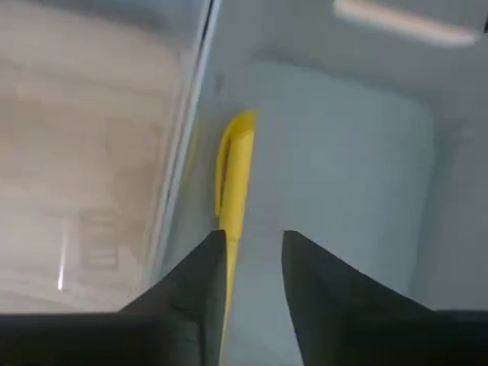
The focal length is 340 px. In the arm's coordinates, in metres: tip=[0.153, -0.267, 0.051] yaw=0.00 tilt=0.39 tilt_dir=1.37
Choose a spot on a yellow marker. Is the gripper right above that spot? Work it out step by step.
Yellow marker: pixel (235, 169)
Spot straight below the gripper: (235, 227)
Error right in the image ≈ -0.002 m
Error up in the image ≈ 0.028 m
Image right, in the arm's axes = (cos(yaw), sin(yaw)) = (cos(0.00), sin(0.00)) = (1.000, 0.000)
Image up, in the arm's axes = (-sin(yaw), cos(yaw)) = (0.000, 1.000)
Move = error right * image right + error up * image up = -0.002 * (1.000, 0.000) + 0.028 * (0.000, 1.000) = (-0.002, 0.028) m
Goal = tip + move = (0.153, -0.267) + (-0.002, 0.028) = (0.151, -0.239) m
Length of the move = sqrt((-0.002)^2 + 0.028^2) = 0.028 m
Lined up (within 0.02 m)? 0.028 >= 0.02, so no
